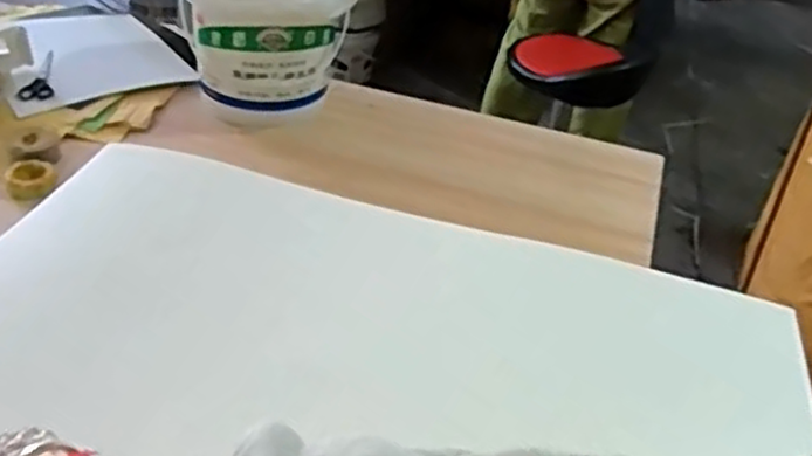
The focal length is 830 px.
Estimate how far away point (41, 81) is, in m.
1.39
